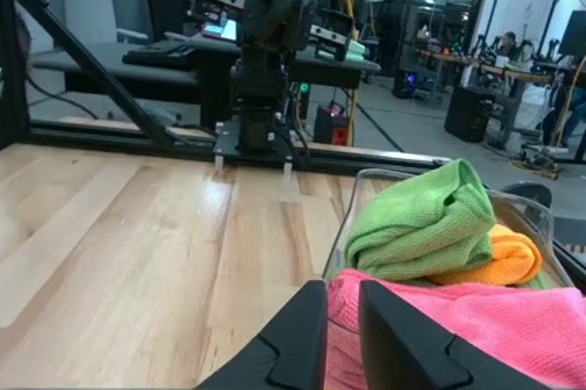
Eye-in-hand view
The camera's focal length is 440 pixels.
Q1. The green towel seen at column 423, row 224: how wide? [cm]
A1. 9.9 cm

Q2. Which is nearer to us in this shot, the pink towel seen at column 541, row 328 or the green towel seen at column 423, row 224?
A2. the pink towel

